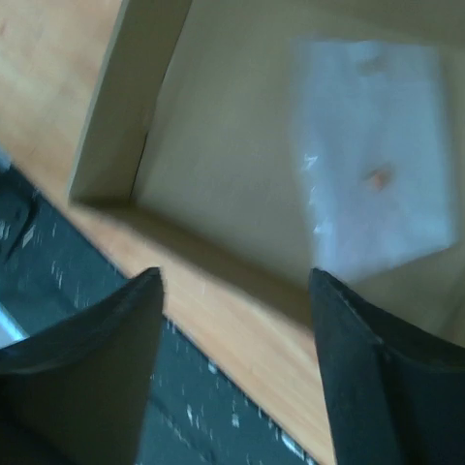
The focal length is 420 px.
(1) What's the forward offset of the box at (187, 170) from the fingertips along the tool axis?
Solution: 15.3 centimeters from the fingertips.
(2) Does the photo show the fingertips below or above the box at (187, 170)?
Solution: In the photo, the fingertips are below the box at (187, 170).
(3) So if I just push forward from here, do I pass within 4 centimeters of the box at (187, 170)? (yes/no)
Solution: no
